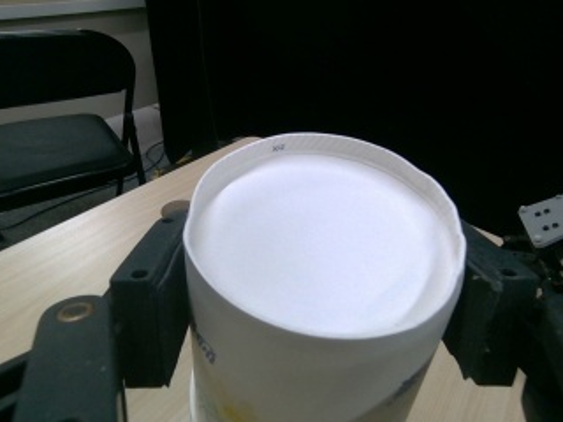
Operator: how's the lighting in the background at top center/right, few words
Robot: very dark, almost black
Operator: What distance is the cup located at (319, 247) from the camera at? Use centimetres.
Robot: 8.1
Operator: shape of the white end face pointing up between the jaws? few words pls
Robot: round, with a raised rim
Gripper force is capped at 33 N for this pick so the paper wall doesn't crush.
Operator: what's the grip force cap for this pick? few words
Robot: 33 N
Operator: Seen from the camera, which is farther off, the spot at (136, 44) or the spot at (104, 180)?
Robot: spot at (136, 44)
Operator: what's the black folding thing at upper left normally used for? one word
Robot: sitting
